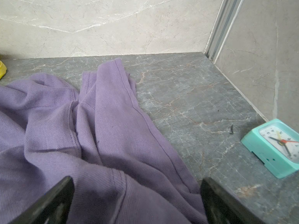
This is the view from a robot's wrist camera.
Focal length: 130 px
Give me the fingertip distance to the teal clock at <281, 149>.
A) 600 mm
B) 347 mm
C) 116 mm
D) 201 mm
=> D)
